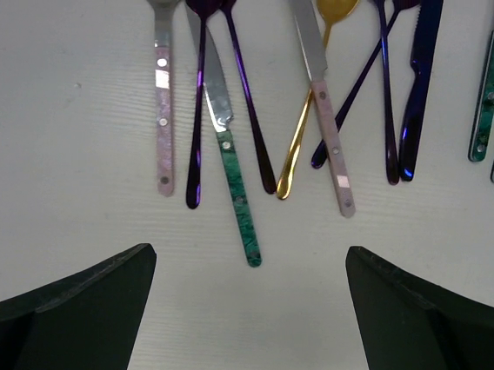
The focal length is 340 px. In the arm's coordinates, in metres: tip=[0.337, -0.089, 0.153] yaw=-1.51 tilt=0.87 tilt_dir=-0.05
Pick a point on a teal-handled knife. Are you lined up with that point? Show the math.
Teal-handled knife: pixel (237, 195)
Going straight down, the gripper lands at: (234, 230)
Gap right in the image: about 0.002 m
Gap up in the image: about 0.029 m
Image right, in the arm's axes = (cos(yaw), sin(yaw)) = (cos(-1.51), sin(-1.51)) = (0.061, -0.998)
Image up, in the arm's axes = (-sin(yaw), cos(yaw)) = (0.998, 0.061)
Move = gap right * image right + gap up * image up = 0.002 * (0.061, -0.998) + 0.029 * (0.998, 0.061) = (0.029, 0.000) m
Target = tip + move = (0.337, -0.089) + (0.029, 0.000) = (0.366, -0.089) m
Distance to move = sqrt(0.029^2 + 0.000^2) = 0.029 m
Lined up (within 0.02 m)? 0.029 >= 0.02, so no
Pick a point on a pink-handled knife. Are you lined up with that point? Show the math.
Pink-handled knife: pixel (332, 148)
Going straight down, the gripper lands at: (234, 230)
Gap right in the image: about 0.080 m
Gap up in the image: about 0.068 m
Image right, in the arm's axes = (cos(yaw), sin(yaw)) = (cos(-1.51), sin(-1.51)) = (0.061, -0.998)
Image up, in the arm's axes = (-sin(yaw), cos(yaw)) = (0.998, 0.061)
Move = gap right * image right + gap up * image up = 0.080 * (0.061, -0.998) + 0.068 * (0.998, 0.061) = (0.073, -0.076) m
Target = tip + move = (0.337, -0.089) + (0.073, -0.076) = (0.410, -0.165) m
Distance to move = sqrt(0.073^2 + (-0.076)^2) = 0.105 m
Lined up (within 0.02 m)? 0.105 >= 0.02, so no
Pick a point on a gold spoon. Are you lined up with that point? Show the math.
Gold spoon: pixel (297, 139)
Going straight down, the gripper lands at: (234, 230)
Gap right in the image: about 0.052 m
Gap up in the image: about 0.077 m
Image right, in the arm's axes = (cos(yaw), sin(yaw)) = (cos(-1.51), sin(-1.51)) = (0.061, -0.998)
Image up, in the arm's axes = (-sin(yaw), cos(yaw)) = (0.998, 0.061)
Move = gap right * image right + gap up * image up = 0.052 * (0.061, -0.998) + 0.077 * (0.998, 0.061) = (0.080, -0.047) m
Target = tip + move = (0.337, -0.089) + (0.080, -0.047) = (0.417, -0.136) m
Distance to move = sqrt(0.080^2 + (-0.047)^2) = 0.093 m
Lined up (within 0.02 m)? 0.093 >= 0.02, so no
